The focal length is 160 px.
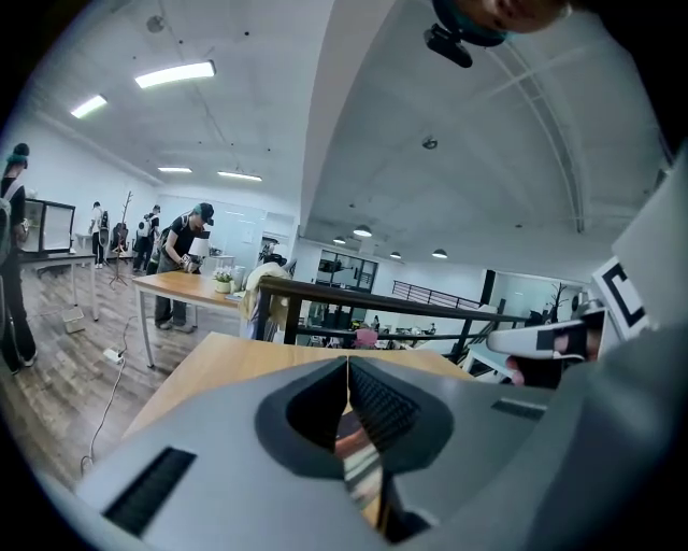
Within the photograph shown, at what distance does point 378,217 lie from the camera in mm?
5674

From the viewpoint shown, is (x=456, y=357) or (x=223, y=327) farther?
(x=223, y=327)

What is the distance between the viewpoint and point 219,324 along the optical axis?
196.1 cm

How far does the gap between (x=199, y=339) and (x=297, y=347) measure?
1.767 m

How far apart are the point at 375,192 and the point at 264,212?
343.4 cm

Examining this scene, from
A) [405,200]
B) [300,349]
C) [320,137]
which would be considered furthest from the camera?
[405,200]

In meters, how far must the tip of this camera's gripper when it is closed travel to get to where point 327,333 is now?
0.756

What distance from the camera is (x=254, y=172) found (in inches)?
162.47

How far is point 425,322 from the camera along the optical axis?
596.8 cm

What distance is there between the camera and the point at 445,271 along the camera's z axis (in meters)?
5.956

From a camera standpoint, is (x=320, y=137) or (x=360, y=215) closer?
(x=320, y=137)

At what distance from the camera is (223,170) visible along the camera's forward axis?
3824 mm

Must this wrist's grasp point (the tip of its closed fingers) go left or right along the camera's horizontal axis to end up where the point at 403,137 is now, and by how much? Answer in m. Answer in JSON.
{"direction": "right", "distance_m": 0.991}

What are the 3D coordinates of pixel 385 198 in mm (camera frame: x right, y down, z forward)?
(1177, -2321, 4348)

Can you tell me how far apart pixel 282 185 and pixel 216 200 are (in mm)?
2271

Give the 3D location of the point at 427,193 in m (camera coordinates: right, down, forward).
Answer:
(2.072, -2.144, 3.540)

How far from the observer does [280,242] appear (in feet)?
16.238

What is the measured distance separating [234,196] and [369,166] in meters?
4.263

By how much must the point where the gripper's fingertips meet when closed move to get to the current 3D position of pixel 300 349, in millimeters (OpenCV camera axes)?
(-195, 246, 527)

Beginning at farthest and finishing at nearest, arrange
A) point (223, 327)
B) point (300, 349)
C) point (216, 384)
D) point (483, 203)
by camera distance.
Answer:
point (483, 203) → point (223, 327) → point (300, 349) → point (216, 384)

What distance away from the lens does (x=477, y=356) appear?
0.952 meters

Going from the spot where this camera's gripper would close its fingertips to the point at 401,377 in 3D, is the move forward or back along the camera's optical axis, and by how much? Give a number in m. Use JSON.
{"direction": "back", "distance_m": 0.035}

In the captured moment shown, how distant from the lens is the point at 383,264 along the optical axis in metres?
7.431

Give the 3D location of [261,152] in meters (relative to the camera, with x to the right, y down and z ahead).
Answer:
(-2.217, -3.370, 3.397)

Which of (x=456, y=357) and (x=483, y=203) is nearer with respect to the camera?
(x=456, y=357)

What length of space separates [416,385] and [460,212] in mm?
5330

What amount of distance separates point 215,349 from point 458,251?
7.254m
